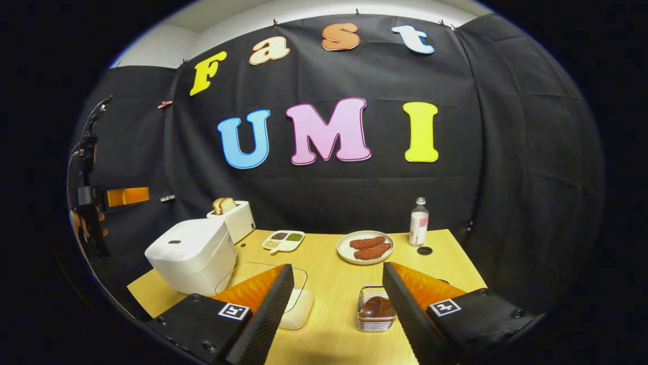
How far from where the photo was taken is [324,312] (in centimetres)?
33.0

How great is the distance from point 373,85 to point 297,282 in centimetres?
91.4

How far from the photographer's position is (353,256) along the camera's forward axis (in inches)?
22.33

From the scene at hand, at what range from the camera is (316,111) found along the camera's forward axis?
755 millimetres

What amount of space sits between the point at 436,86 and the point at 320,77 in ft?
1.834

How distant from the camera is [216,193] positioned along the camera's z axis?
866 mm

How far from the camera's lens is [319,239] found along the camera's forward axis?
0.733 meters

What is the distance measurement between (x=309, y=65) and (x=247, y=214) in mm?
874

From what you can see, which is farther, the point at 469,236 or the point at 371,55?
the point at 469,236

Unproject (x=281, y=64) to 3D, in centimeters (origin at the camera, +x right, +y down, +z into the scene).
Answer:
(-23.0, -67.4, 72.2)

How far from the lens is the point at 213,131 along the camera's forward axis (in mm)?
829

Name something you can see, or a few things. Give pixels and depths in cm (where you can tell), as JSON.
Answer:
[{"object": "rice cooker", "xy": [192, 256], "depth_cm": 31.6}, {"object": "square wire chopstick holder", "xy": [375, 316]}]

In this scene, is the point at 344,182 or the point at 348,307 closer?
the point at 348,307

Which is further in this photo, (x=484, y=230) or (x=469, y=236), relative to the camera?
(x=469, y=236)

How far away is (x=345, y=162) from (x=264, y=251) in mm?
544

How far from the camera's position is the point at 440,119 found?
67.3 centimetres

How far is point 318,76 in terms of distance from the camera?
716 millimetres

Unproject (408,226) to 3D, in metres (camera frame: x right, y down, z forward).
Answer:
(0.408, 0.244, 0.794)
